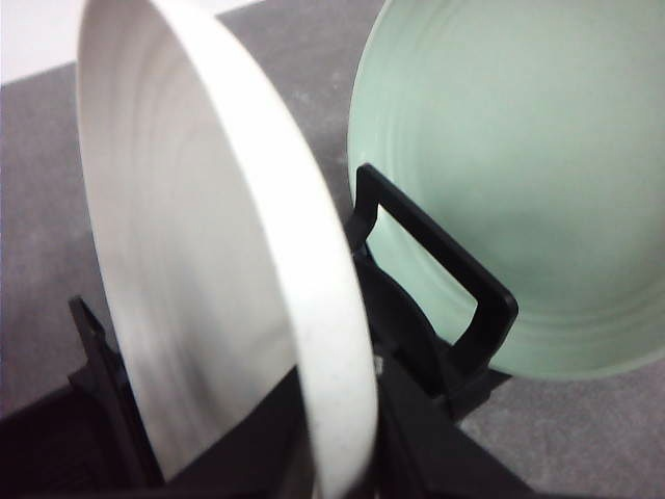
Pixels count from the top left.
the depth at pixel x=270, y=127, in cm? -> 8.1 centimeters
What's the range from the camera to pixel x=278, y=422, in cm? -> 8.5 centimeters
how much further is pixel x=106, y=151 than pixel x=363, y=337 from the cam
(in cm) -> 13.1 centimeters
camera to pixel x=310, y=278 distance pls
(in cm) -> 7.5 centimeters
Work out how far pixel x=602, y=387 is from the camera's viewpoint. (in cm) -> 24.4 centimeters
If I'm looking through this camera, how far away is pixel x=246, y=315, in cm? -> 16.7 centimeters
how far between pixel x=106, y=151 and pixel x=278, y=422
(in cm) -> 17.4 centimeters
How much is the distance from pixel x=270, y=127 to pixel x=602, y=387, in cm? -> 23.7 centimeters
